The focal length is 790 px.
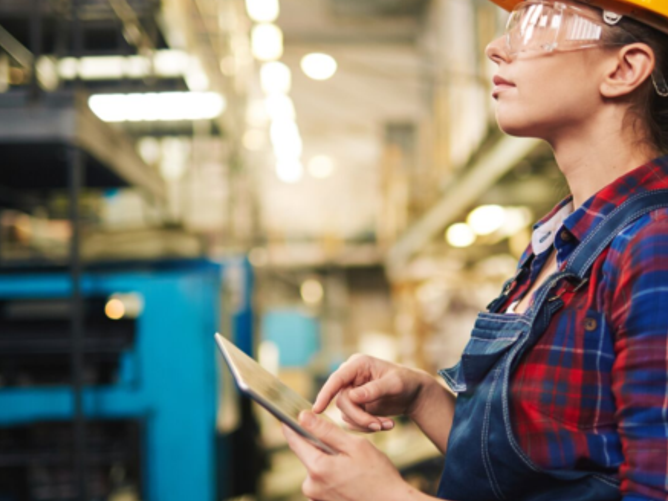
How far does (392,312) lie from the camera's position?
2695 centimetres

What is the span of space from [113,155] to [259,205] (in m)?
6.95

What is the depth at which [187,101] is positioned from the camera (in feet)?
19.1

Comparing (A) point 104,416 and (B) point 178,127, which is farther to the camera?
(B) point 178,127

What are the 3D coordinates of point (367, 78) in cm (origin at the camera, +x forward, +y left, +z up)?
(2365, -100, 516)

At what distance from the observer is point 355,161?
25414mm

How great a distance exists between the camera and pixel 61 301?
4135 millimetres

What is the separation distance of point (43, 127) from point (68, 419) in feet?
4.62

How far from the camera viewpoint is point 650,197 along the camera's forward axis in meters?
1.27

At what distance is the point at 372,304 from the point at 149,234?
21890 millimetres

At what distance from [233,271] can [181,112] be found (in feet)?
5.70

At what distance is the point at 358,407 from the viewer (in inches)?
60.8

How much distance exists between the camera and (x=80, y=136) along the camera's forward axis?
129 inches

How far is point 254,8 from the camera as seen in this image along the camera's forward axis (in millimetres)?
9615

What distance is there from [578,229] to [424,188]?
53.1 ft

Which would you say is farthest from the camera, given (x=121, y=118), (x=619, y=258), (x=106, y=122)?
(x=121, y=118)

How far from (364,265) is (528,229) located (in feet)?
46.6

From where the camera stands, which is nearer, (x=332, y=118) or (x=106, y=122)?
(x=106, y=122)

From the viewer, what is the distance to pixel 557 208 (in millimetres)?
1615

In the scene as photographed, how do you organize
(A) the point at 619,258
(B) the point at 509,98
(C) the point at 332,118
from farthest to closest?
(C) the point at 332,118 → (B) the point at 509,98 → (A) the point at 619,258

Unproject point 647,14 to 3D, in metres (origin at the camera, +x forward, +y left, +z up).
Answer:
(1.41, -0.55, 0.42)

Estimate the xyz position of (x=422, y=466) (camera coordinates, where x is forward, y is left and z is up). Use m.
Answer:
(4.71, -0.53, -1.29)

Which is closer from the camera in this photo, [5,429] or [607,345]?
[607,345]
